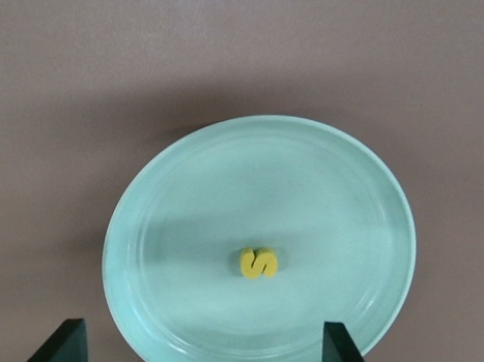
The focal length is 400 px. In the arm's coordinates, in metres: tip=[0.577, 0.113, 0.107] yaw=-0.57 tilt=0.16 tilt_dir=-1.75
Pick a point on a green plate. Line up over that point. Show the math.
Green plate: pixel (162, 236)
Spot straight below the gripper: (207, 234)
Offset right in the image ≈ -0.029 m
Offset up in the image ≈ 0.001 m
Image right, in the arm's axes = (cos(yaw), sin(yaw)) = (cos(-0.57), sin(-0.57)) = (0.842, -0.540)
Image up, in the arm's axes = (-sin(yaw), cos(yaw)) = (0.540, 0.842)
Move = offset right × image right + offset up × image up = -0.029 × (0.842, -0.540) + 0.001 × (0.540, 0.842) = (-0.024, 0.017) m
Goal = tip + move = (0.577, 0.113) + (-0.024, 0.017) = (0.553, 0.130) m
Length of the move = √((-0.024)² + 0.017²) = 0.029 m
Lined up before moving (within 0.02 m)? 0.029 ≥ 0.02, so no
